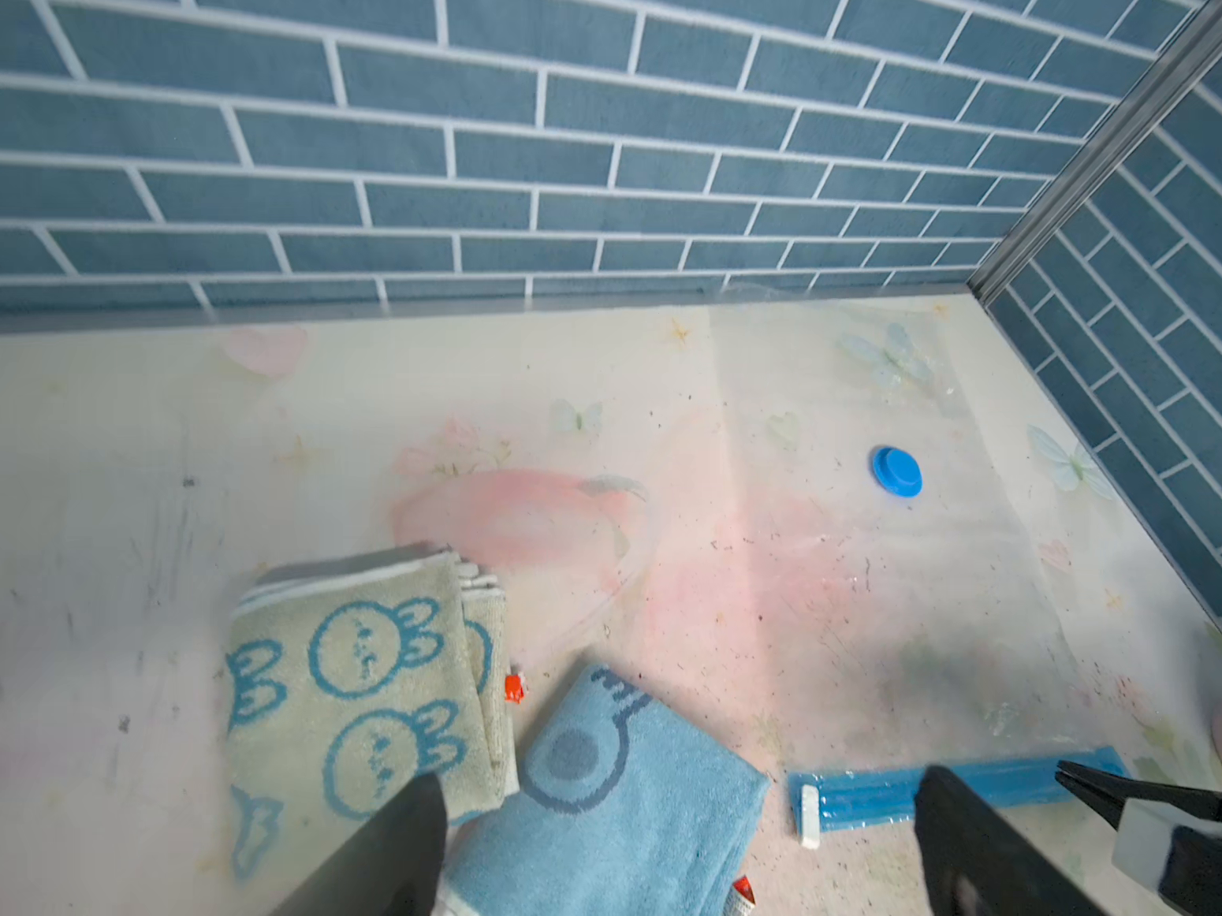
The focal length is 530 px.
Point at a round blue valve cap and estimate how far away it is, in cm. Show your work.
Position in the image: (895, 467)
Endpoints: (877, 451), (919, 493)
Apparent size = √((919 - 877)² + (493 - 451)²) = 59 px
True size ≈ 5.3 cm
Distance = focal length · true size / apparent size = 530 · 5.3 / 59 = 47.6 cm
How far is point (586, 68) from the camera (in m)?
0.353
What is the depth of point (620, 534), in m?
0.396
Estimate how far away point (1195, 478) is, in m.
0.589
